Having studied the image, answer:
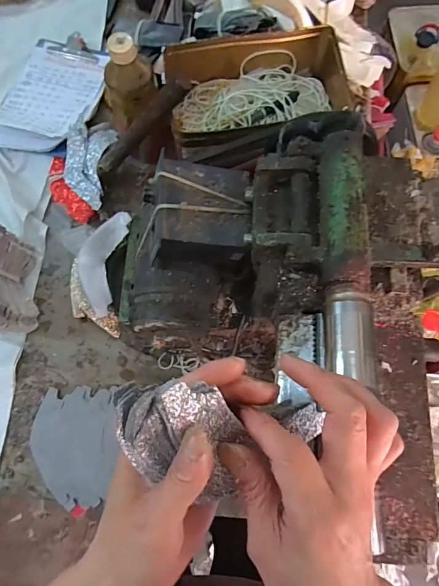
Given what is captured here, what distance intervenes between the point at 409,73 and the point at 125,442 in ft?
4.203

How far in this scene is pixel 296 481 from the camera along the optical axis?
0.188 m

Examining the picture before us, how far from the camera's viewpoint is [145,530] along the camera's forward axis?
0.189 m

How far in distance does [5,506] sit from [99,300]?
97.6cm

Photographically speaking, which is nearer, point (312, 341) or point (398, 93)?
point (312, 341)

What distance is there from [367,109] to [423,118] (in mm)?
537

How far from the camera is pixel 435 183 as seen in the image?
0.368 m

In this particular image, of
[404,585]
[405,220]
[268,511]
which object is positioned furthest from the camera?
[404,585]

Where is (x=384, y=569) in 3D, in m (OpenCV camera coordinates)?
(0.459, 0.766, 1.093)

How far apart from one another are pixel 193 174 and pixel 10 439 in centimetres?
41.5

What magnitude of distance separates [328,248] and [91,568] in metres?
0.256

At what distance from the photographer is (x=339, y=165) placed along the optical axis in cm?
32.0

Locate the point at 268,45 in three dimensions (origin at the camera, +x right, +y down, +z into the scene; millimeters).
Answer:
(68, -337, 537)

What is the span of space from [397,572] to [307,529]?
1.194 metres

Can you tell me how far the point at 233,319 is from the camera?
0.481 metres

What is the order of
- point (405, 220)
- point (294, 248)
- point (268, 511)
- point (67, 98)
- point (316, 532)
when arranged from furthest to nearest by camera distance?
point (67, 98) > point (405, 220) > point (294, 248) > point (268, 511) > point (316, 532)

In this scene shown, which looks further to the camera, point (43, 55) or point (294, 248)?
point (43, 55)

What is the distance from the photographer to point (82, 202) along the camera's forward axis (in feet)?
1.892

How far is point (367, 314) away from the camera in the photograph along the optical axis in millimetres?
293

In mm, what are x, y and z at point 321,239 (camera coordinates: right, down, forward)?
(83, -44, 322)

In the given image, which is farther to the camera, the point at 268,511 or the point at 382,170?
the point at 382,170

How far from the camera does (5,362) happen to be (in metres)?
0.535

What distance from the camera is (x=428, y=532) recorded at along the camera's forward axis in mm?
290
